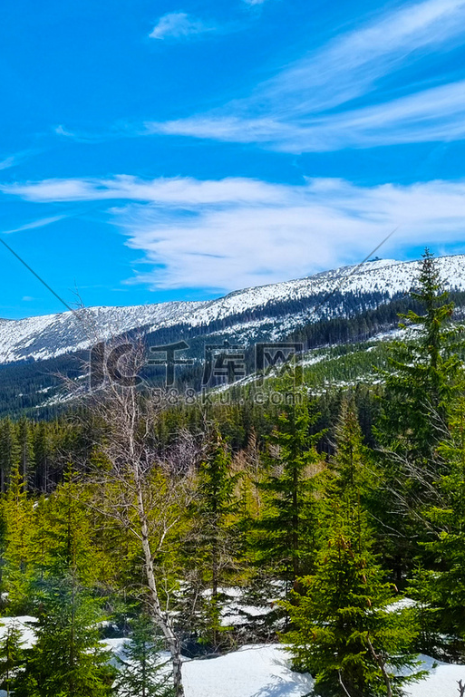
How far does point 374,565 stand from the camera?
10810 millimetres

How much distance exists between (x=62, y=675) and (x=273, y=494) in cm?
997

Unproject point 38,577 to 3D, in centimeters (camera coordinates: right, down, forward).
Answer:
(-763, 907, 2059)

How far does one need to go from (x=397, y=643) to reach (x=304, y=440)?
29.3 feet

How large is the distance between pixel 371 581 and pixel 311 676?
6910 millimetres

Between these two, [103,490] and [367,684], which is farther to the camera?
[103,490]

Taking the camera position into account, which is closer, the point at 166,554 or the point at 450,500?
the point at 450,500

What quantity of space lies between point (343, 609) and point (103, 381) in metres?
6.72

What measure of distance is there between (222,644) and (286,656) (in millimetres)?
4043

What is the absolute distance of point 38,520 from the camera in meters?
40.4

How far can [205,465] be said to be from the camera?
2238 cm

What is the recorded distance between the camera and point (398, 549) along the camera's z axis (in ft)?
58.0

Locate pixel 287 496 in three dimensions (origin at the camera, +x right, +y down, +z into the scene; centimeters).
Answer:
(189, 518, 1892)

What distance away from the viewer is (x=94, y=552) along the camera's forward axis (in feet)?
86.4

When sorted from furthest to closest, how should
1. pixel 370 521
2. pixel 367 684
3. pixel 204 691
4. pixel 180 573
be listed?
pixel 180 573 → pixel 370 521 → pixel 204 691 → pixel 367 684

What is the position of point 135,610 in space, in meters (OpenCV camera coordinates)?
(-4.27, 11.58, 23.27)

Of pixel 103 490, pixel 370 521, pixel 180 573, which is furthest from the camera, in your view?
pixel 180 573

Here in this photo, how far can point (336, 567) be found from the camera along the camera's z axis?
33.2 ft

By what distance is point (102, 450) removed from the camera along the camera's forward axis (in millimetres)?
12109

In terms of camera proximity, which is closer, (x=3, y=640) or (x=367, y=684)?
(x=367, y=684)

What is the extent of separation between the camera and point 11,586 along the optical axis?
27811 mm

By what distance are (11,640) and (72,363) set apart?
8.95 metres

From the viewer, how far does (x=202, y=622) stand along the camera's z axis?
19146mm
